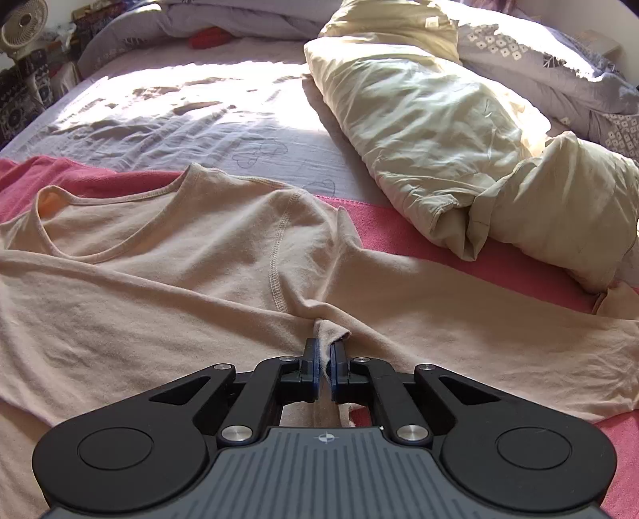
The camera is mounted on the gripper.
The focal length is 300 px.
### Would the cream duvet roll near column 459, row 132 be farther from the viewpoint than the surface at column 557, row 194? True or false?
true

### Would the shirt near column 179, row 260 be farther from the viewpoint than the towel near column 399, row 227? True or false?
false

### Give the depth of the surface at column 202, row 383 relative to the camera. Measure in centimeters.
8.1

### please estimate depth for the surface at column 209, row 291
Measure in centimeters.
17.8

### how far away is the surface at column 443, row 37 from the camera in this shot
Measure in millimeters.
432

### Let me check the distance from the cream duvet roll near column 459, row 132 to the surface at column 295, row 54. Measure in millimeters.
443

